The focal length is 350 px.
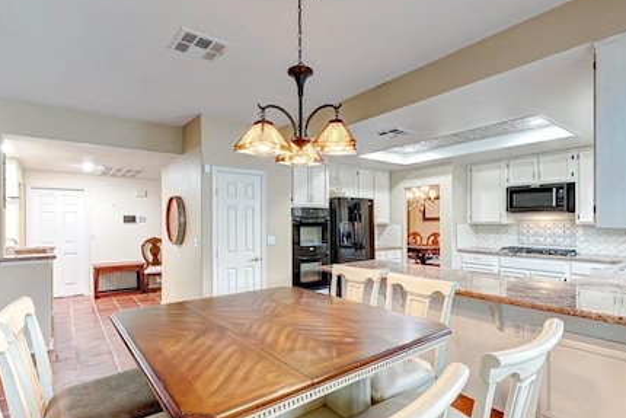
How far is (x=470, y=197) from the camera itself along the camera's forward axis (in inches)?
211

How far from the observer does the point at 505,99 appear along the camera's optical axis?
2728mm

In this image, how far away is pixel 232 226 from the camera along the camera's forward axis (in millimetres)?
4288

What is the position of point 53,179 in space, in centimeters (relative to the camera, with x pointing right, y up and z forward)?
(-459, 50, 636)

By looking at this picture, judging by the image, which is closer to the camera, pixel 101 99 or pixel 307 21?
pixel 307 21

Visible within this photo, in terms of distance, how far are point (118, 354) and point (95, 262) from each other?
12.4ft

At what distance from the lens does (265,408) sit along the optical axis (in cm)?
102

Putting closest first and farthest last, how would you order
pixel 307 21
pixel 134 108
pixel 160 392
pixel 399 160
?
1. pixel 160 392
2. pixel 307 21
3. pixel 134 108
4. pixel 399 160

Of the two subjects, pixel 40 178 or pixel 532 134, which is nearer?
pixel 532 134

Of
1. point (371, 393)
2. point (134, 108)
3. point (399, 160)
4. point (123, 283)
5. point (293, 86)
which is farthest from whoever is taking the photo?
point (123, 283)

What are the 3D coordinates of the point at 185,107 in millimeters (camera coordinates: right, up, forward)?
(-1356, 1085, 3832)

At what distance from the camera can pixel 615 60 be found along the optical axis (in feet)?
5.96

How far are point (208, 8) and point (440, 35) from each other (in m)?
1.47

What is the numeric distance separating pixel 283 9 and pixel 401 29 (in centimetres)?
77

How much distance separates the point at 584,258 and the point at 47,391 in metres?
5.16

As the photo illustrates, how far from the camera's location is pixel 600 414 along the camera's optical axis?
1.80 metres

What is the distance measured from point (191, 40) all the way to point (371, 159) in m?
3.33

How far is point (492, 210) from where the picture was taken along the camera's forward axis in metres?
5.07

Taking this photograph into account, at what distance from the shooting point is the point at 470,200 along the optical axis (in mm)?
5350

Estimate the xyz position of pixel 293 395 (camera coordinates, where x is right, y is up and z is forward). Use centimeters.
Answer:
(-6, -58, 107)

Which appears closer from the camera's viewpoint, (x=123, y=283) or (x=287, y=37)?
(x=287, y=37)

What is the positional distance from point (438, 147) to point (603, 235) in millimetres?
2301

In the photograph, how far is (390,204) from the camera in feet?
20.3
